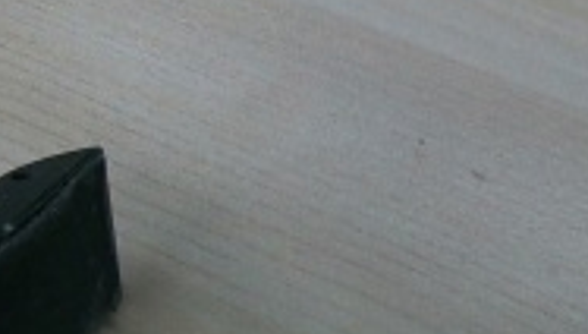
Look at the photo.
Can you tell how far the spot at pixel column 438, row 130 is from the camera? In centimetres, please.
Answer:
10.8
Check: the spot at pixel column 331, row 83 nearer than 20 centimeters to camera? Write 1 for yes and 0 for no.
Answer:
1
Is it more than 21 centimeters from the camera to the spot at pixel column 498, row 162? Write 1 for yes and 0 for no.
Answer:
0
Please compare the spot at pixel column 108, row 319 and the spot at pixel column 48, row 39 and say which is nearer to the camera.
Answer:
spot at pixel column 108, row 319
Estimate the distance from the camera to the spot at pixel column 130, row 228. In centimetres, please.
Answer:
10.7
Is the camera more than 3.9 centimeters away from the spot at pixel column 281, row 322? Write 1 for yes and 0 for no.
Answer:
1
